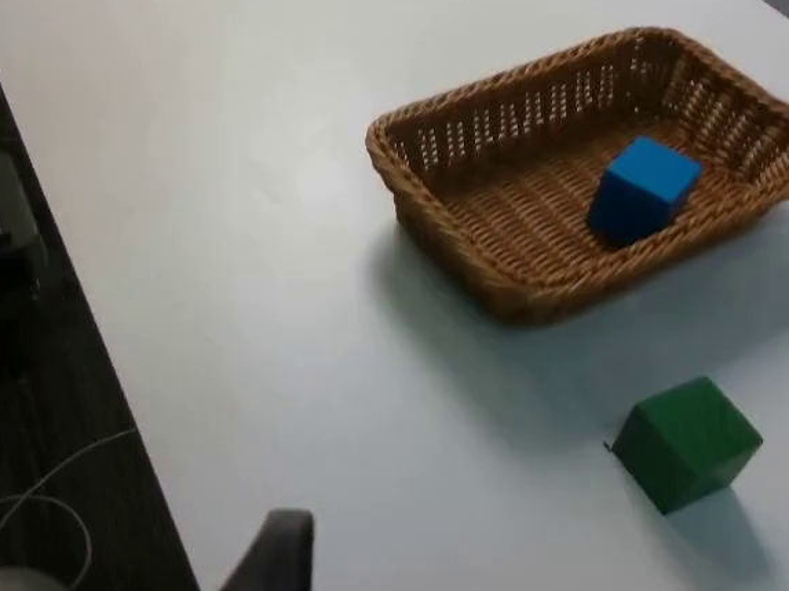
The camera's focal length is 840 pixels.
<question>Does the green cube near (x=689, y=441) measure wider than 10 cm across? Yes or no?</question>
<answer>no</answer>
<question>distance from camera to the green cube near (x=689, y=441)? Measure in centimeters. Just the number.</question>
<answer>44.9</answer>
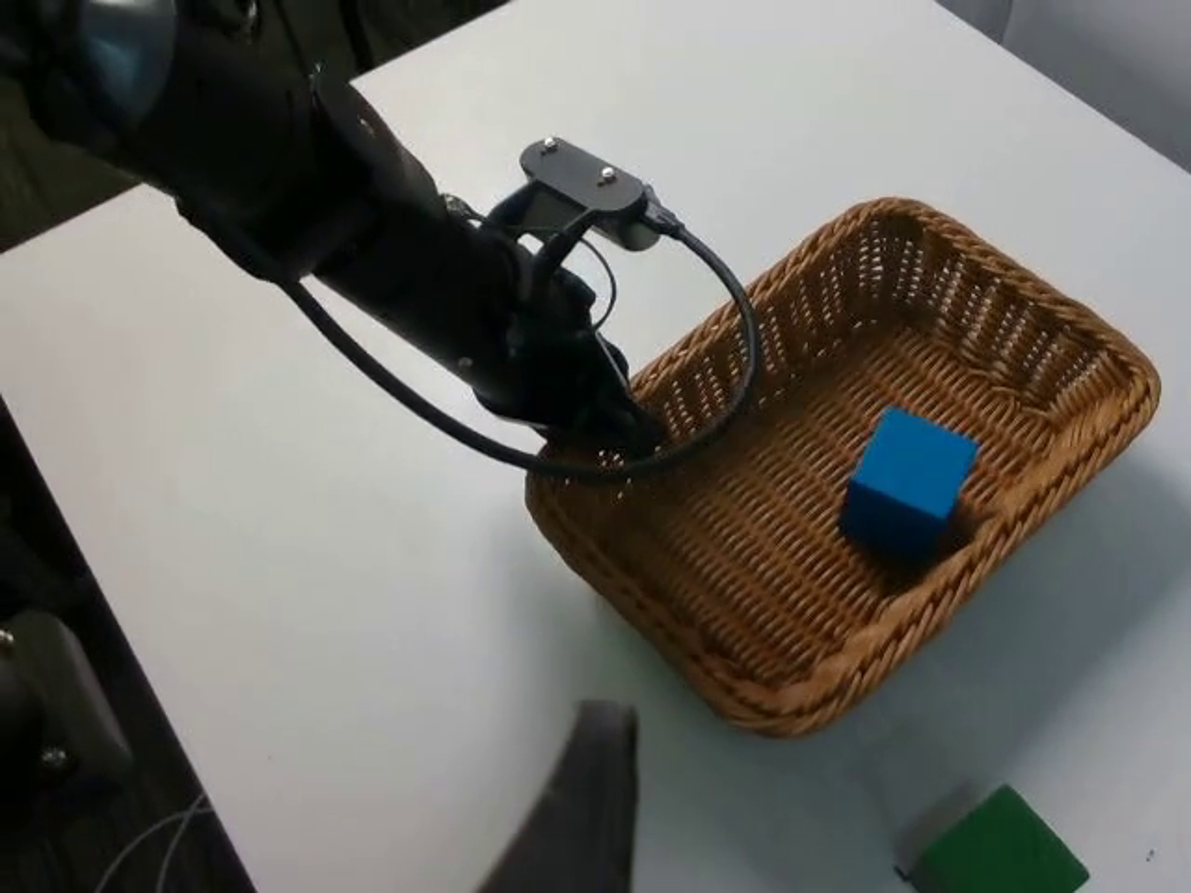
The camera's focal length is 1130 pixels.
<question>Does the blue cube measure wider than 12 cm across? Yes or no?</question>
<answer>no</answer>
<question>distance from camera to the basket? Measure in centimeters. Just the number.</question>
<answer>60.5</answer>
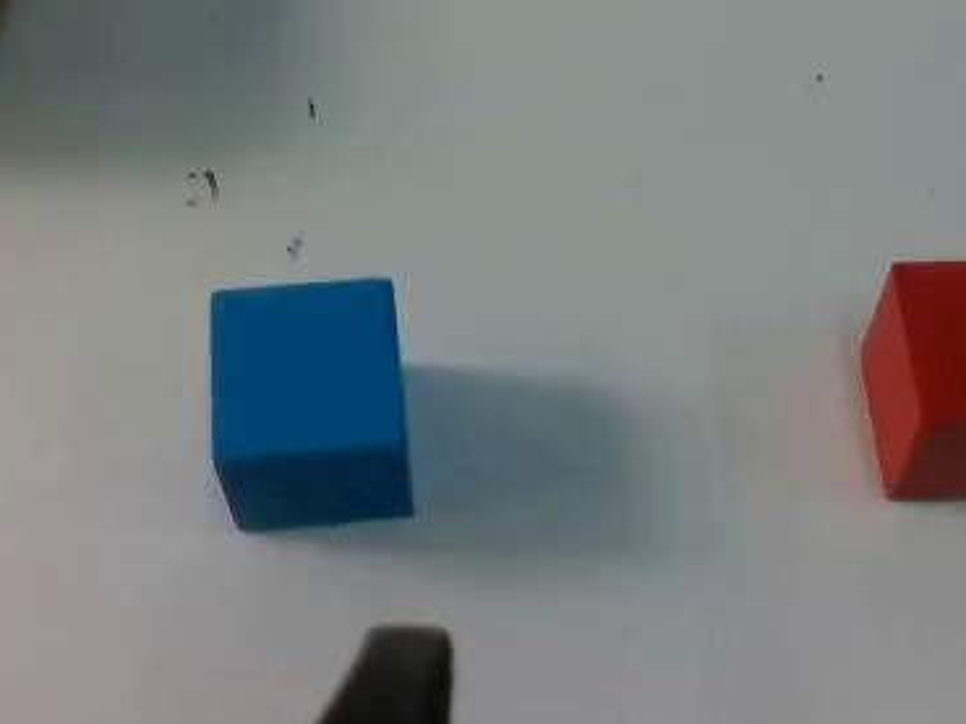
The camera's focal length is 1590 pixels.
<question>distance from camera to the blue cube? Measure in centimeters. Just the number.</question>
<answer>41.0</answer>
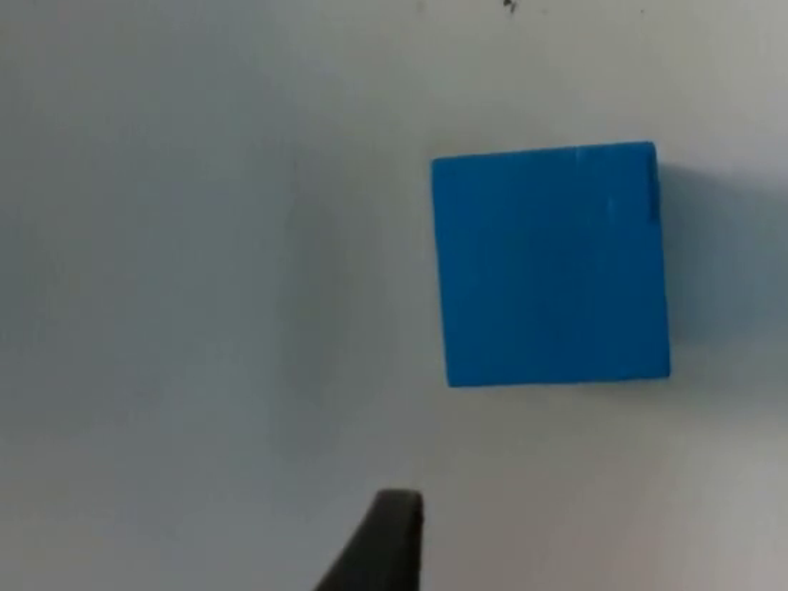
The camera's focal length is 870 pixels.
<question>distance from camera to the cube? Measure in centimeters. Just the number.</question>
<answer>19.3</answer>
